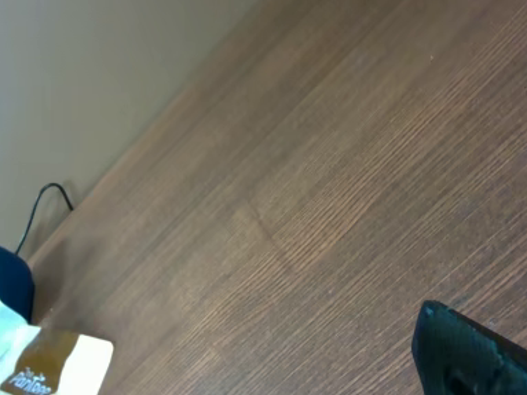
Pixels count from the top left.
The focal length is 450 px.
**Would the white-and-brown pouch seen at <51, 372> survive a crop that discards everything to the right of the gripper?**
Yes.

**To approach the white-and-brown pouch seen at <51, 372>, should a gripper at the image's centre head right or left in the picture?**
Left.

